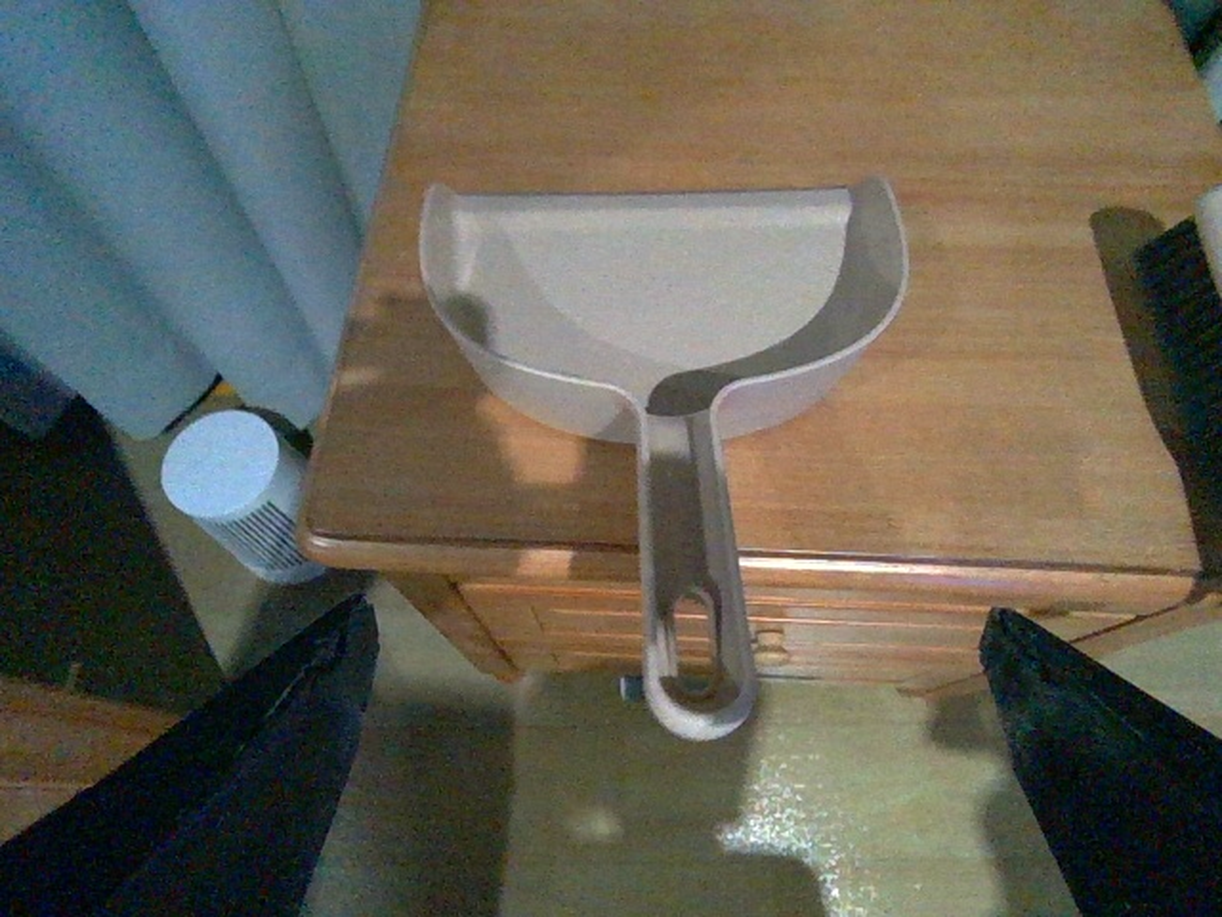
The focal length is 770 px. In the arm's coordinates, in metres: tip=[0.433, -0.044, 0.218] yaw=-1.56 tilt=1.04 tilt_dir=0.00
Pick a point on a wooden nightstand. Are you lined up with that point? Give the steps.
Wooden nightstand: pixel (1032, 440)
Going straight down, the gripper lands at: (593, 862)
Error right in the picture ≈ 0.188 m
Error up in the picture ≈ 0.151 m
Picture right, in the arm's axes = (cos(yaw), sin(yaw)) = (cos(-1.56), sin(-1.56)) = (0.011, -1.000)
Picture up, in the arm's axes = (-sin(yaw), cos(yaw)) = (1.000, 0.011)
Move = error right × picture right + error up × picture up = 0.188 × (0.011, -1.000) + 0.151 × (1.000, 0.011) = (0.153, -0.186) m
New position = tip + move = (0.433, -0.044) + (0.153, -0.186) = (0.586, -0.230) m
Length of the move = √(0.153² + (-0.186)²) = 0.241 m
Lined up (within 0.02 m)? 0.241 ≥ 0.02, so no
